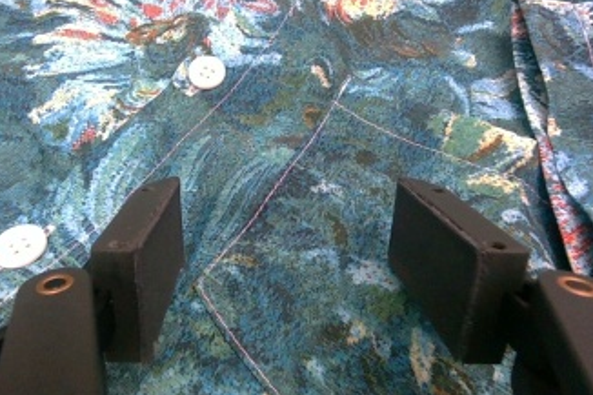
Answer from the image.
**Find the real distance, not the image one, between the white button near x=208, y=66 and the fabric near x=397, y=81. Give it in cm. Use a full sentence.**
The real-world distance between the white button near x=208, y=66 and the fabric near x=397, y=81 is approximately 6.5 centimetres.

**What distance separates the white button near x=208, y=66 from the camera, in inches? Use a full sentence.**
From where the picture was taken, the white button near x=208, y=66 is about 5.4 inches away.

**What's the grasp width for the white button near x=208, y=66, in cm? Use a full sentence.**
The width across the white button near x=208, y=66 works out to 1.3 centimetres.

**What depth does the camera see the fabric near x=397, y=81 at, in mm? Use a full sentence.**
The distance between the lens and the fabric near x=397, y=81 is 136 millimetres.

